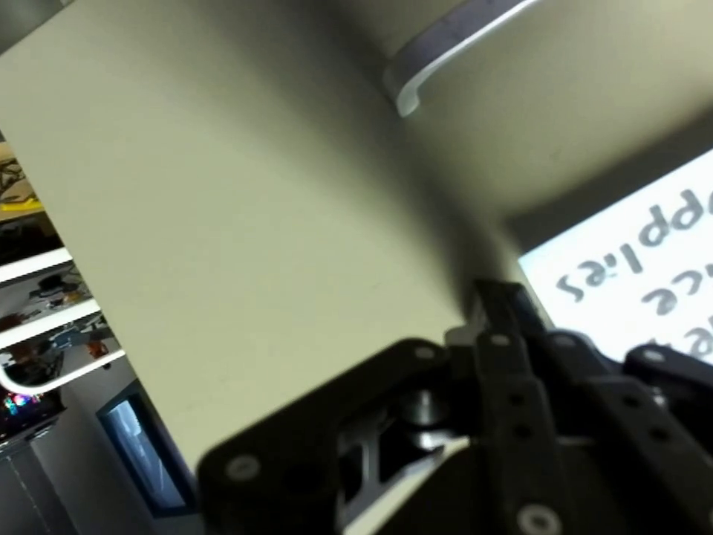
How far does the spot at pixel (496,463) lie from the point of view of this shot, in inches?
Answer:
3.0 in
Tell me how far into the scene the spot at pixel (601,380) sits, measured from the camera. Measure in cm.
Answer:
10.1 cm
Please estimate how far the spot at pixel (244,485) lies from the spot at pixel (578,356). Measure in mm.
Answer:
76 mm
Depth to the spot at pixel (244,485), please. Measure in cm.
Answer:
8.3 cm
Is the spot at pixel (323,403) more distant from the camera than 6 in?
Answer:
No
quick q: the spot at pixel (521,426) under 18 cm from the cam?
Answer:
Yes
